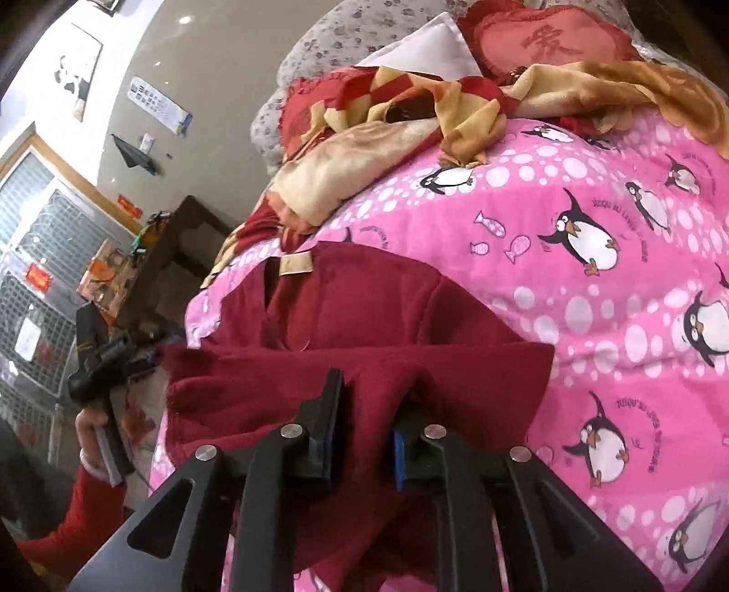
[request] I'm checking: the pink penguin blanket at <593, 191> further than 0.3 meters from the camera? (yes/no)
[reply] no
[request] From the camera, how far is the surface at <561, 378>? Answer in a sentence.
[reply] The picture puts the surface at <561, 378> at a depth of 0.135 meters.
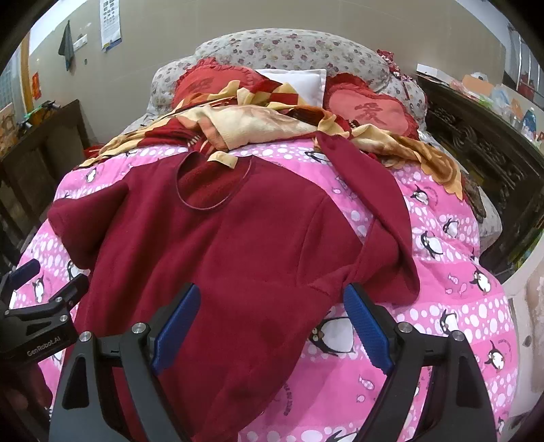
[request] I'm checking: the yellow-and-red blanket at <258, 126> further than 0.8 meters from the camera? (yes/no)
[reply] no
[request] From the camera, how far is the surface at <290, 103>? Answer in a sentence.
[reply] The picture puts the surface at <290, 103> at a depth of 0.460 meters.
